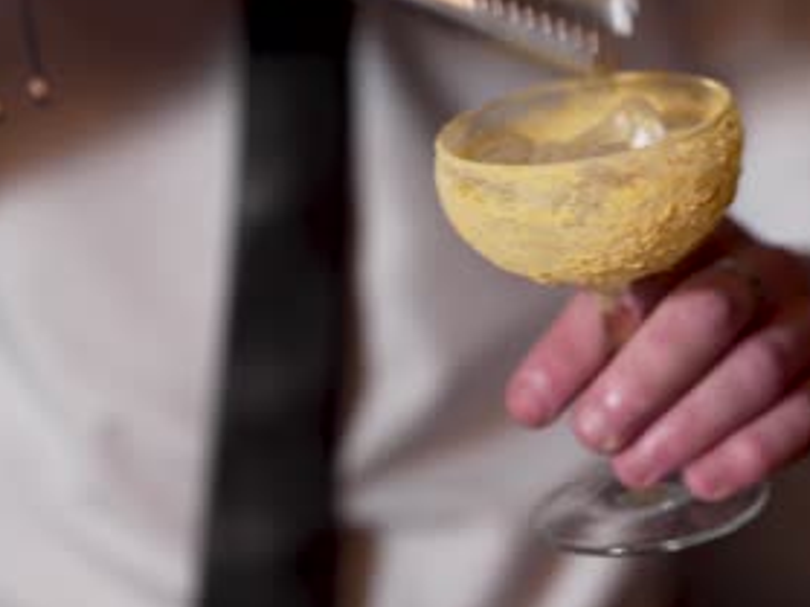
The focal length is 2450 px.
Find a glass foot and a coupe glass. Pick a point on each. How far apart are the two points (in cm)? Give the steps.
Glass foot: at (637, 515), depth ≈ 78.8 cm
Coupe glass: at (599, 236), depth ≈ 71.8 cm
Gap in the image plane ≈ 9.0 cm
Depth gap = 78.8 − 71.8 = 7.0 cm
Distance = √(gap in the image plane² + depth gap²) = √(9.0² + 7.0²) = 11.4 cm
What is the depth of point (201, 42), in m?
0.92
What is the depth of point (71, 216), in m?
0.92
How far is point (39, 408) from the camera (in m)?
0.93
